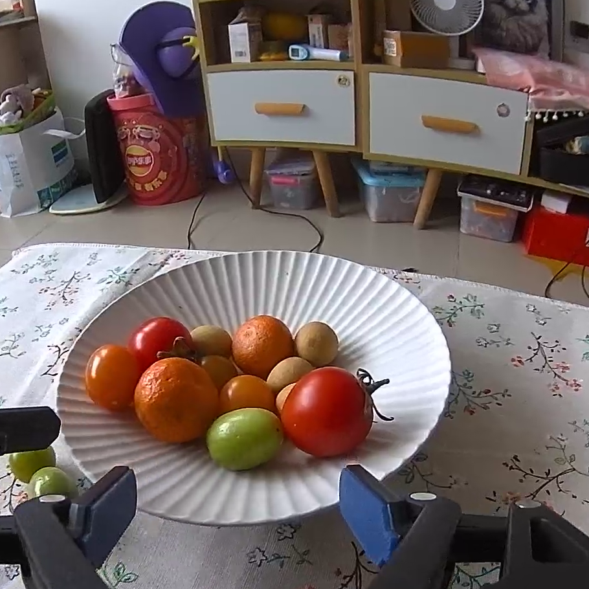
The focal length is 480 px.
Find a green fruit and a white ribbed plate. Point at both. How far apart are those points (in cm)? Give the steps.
Green fruit: pixel (243, 438), depth ≈ 20.7 cm
White ribbed plate: pixel (390, 336), depth ≈ 26.5 cm
Difference across the image ≈ 9.7 cm
Depth difference = 26.5 − 20.7 = 5.8 cm
Total distance = √(difference across the image² + depth difference²) = √(9.7² + 5.8²) = 11.3 cm
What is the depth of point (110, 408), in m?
0.244
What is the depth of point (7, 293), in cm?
42.5
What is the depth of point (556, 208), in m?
0.905
